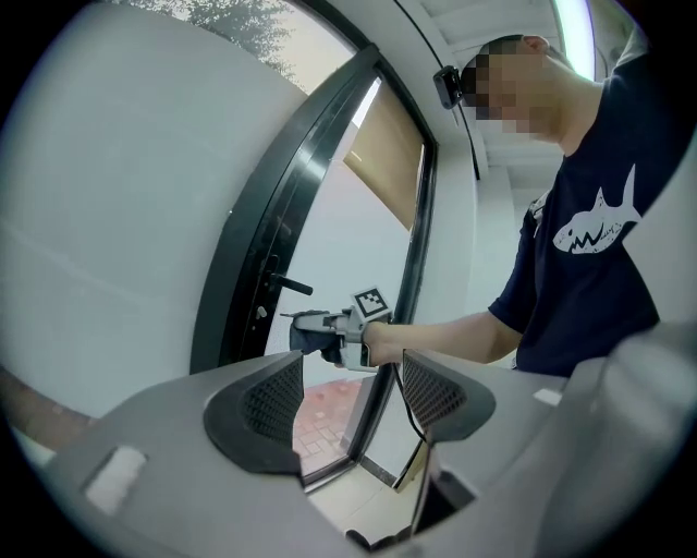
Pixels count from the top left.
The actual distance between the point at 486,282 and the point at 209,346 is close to 1.62 m.
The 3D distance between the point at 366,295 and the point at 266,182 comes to 0.34 m.
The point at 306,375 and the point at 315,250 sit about 0.43 m from each other.
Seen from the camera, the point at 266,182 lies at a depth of 0.32 m.
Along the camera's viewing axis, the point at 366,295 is 0.33 m out.
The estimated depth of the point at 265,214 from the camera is 0.34 m.
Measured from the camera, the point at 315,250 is 0.50 m away.
